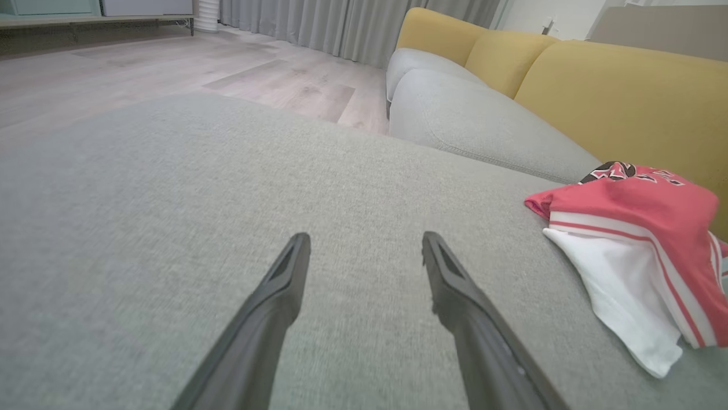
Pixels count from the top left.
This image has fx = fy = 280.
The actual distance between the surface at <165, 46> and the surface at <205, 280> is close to 2.401 m.
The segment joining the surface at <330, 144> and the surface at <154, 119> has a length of 0.185 m.
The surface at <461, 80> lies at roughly 1.270 m from the camera.
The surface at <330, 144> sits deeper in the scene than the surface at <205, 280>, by 0.176 m.
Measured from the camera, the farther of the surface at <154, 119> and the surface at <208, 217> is the surface at <154, 119>.
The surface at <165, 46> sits 1.891 m from the camera.
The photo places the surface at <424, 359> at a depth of 0.147 m.
